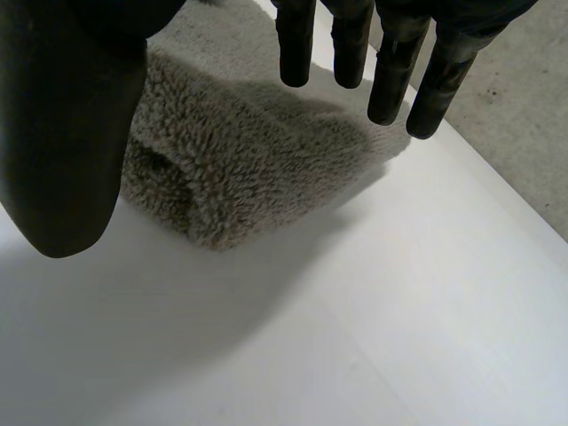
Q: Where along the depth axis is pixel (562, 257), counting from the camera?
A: 48.6 cm
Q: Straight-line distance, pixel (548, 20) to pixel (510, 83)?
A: 8.8 cm
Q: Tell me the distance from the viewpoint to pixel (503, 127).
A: 55.6 cm
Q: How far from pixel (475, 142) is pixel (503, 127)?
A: 4.6 cm
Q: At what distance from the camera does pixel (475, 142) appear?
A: 58.4 cm
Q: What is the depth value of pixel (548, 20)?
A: 49.3 cm
